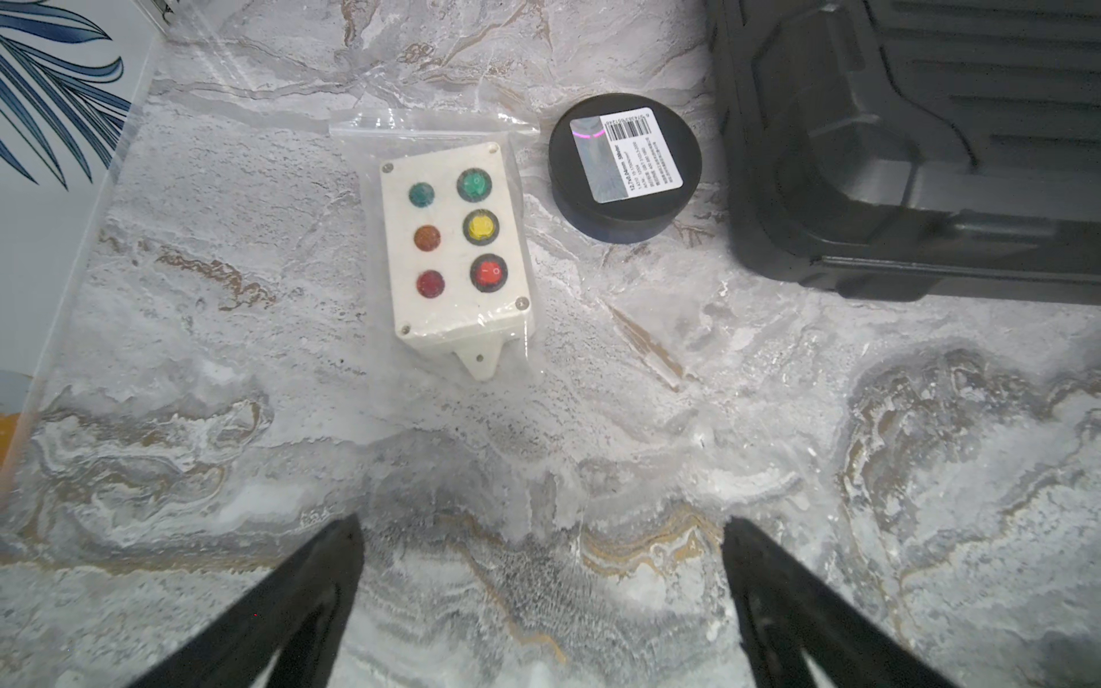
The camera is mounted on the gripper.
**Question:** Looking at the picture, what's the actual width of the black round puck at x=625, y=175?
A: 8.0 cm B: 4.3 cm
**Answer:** A

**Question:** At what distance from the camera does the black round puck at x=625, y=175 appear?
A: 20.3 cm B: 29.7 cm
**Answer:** A

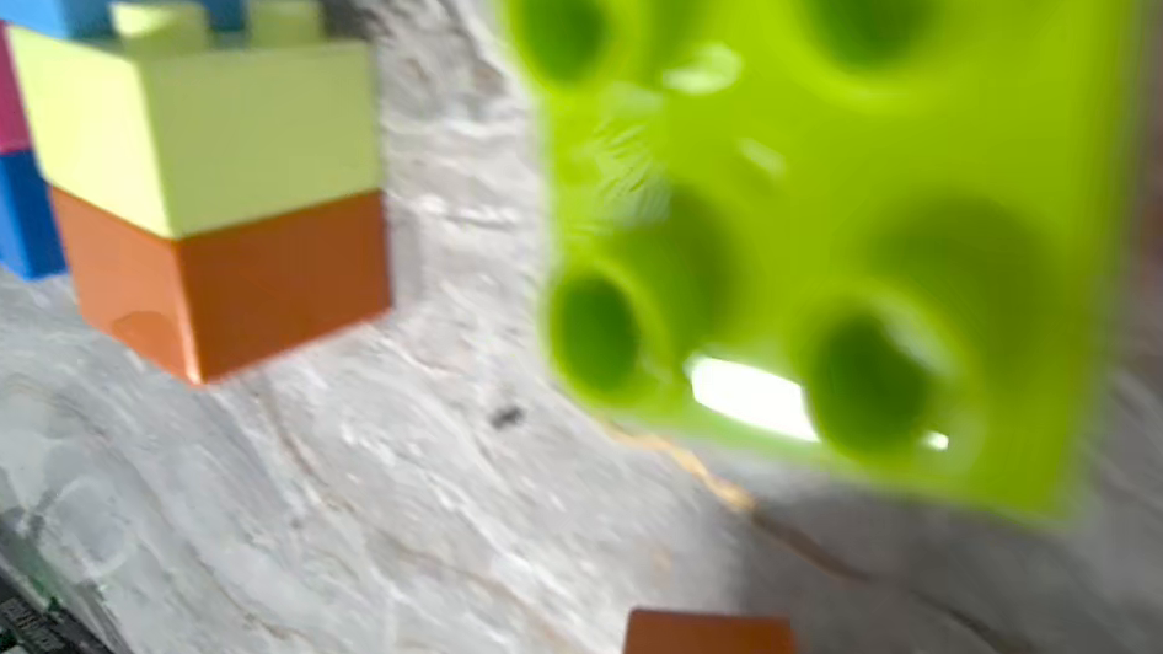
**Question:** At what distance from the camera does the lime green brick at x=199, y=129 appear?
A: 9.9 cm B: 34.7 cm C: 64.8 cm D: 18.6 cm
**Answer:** A

